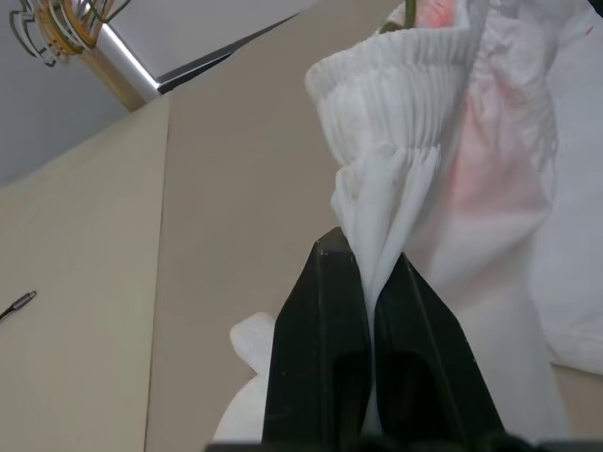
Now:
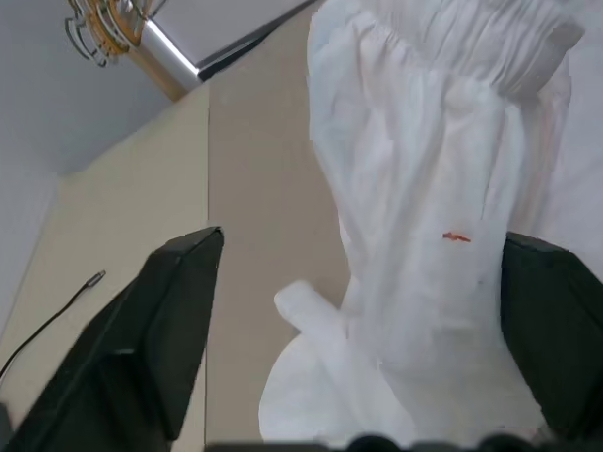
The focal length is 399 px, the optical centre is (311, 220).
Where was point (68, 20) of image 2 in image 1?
[14, 13]
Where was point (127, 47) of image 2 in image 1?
[81, 48]
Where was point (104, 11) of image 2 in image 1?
[57, 8]
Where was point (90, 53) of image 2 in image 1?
[38, 51]
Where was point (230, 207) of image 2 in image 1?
[185, 224]
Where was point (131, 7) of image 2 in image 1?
[88, 8]
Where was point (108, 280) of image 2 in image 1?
[40, 302]
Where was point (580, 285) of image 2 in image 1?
on the gripper
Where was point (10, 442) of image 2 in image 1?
on the gripper
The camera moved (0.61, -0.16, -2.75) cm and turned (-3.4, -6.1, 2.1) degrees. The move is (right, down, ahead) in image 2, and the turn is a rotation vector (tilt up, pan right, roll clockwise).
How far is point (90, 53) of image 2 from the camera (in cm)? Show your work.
In image 1: (38, 51)
Lens distortion: small
Corrected for the turn = (38, 51) rotated by (3.4, 6.1, -2.1) degrees = (84, 44)
Disparity in y = 44 - 53 = -9 px, too small to triangulate
Estimated depth: about 61.9 cm
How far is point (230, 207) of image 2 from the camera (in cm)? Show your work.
In image 1: (185, 224)
Lens distortion: small
Corrected for the turn = (185, 224) rotated by (3.4, 6.1, -2.1) degrees = (230, 204)
Disparity in y = 204 - 207 = -3 px, too small to triangulate
Estimated depth: about 46.8 cm
